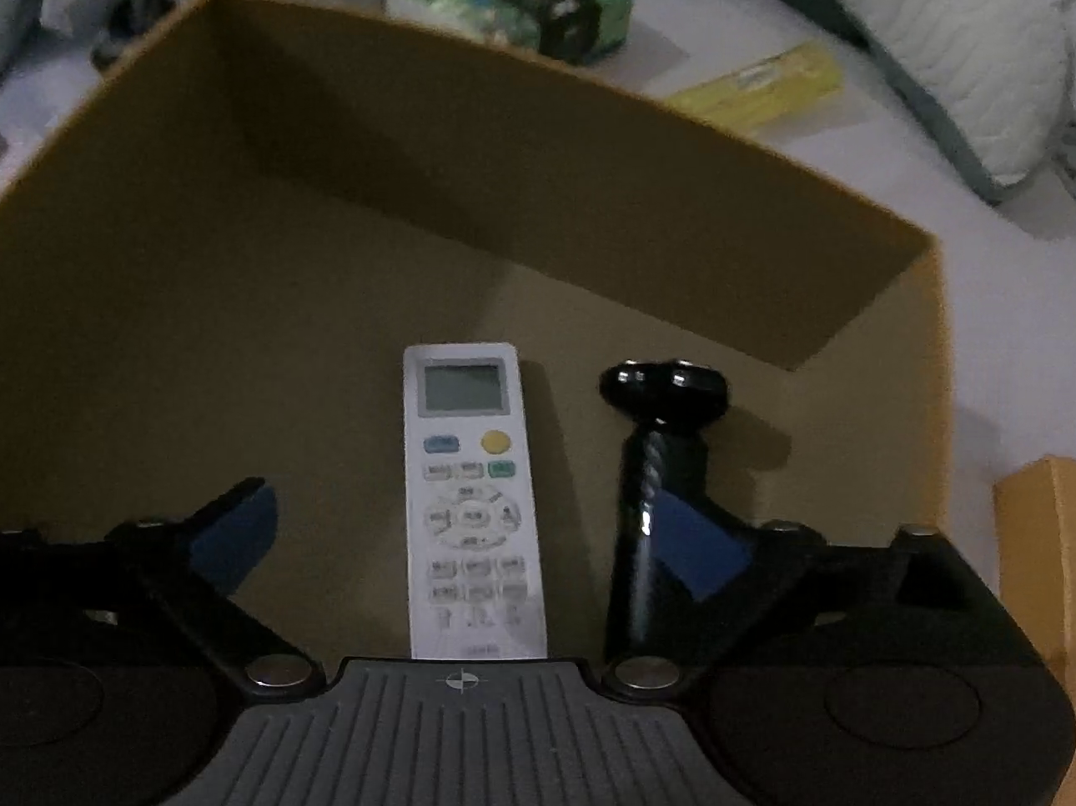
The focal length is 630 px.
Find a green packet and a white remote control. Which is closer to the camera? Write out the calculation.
Green packet: at (552, 3), depth ≈ 33.2 cm
White remote control: at (473, 560), depth ≈ 20.8 cm
Depths: 20.8 < 33.2
Closer to the camera: white remote control
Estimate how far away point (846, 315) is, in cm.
22.2
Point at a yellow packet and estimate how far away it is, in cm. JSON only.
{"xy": [779, 86], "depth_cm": 35.4}
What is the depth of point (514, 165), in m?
0.23
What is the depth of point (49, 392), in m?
0.21
